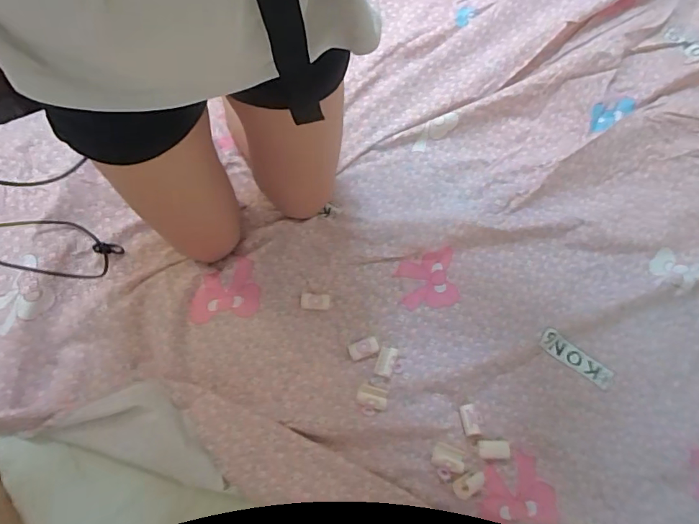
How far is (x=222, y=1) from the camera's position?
13.28 inches

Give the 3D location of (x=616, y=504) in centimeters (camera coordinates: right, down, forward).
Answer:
(36.9, 33.5, 63.5)

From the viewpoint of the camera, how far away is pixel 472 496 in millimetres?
652

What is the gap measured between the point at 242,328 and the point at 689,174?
841mm

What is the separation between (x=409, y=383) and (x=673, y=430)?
15.97 inches

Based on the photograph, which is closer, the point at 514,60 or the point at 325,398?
the point at 325,398

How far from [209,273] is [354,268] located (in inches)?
9.37

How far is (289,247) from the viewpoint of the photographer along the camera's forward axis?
77.4cm

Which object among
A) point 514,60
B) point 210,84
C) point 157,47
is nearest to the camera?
point 157,47

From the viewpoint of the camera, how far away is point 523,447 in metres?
0.69

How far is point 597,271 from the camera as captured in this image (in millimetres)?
795

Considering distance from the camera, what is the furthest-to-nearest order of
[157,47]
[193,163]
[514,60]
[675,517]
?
1. [514,60]
2. [675,517]
3. [193,163]
4. [157,47]

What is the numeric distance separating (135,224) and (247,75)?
427 mm

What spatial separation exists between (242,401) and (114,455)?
0.18 metres

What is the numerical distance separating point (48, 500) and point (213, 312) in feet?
1.05

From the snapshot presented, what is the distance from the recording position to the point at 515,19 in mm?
915

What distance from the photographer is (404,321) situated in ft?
2.40

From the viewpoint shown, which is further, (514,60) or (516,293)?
(514,60)

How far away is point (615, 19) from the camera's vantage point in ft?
3.07

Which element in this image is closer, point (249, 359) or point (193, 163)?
point (193, 163)

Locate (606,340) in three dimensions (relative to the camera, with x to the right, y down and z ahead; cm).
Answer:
(41.3, 12.7, 73.8)

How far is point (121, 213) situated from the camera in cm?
76.1

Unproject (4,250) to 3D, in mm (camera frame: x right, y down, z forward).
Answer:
(-531, -17, 708)
